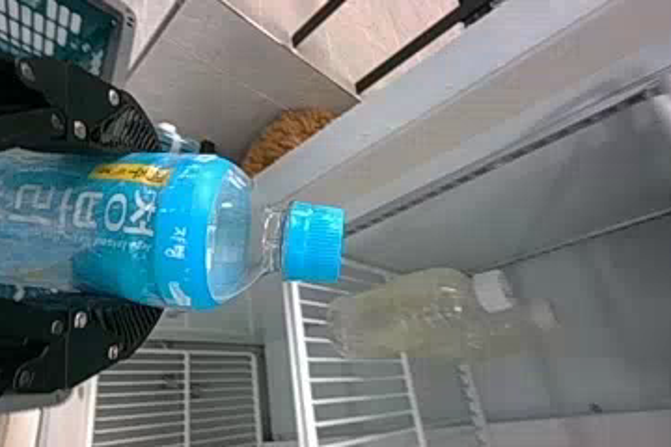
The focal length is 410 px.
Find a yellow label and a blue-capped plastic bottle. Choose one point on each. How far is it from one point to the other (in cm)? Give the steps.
Yellow label: pixel (148, 174), depth: about 15.0 cm
Blue-capped plastic bottle: pixel (136, 228), depth: about 14.2 cm
Offset in the image plane: about 2.0 cm
Depth offset = 15.0 - 14.2 = 0.8 cm
Distance = sqrt(offset in the image plane^2 + depth offset^2) = sqrt(2.0^2 + 0.8^2) = 2.2 cm
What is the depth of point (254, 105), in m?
1.273
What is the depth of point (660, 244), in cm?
45.2
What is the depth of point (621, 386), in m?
0.453
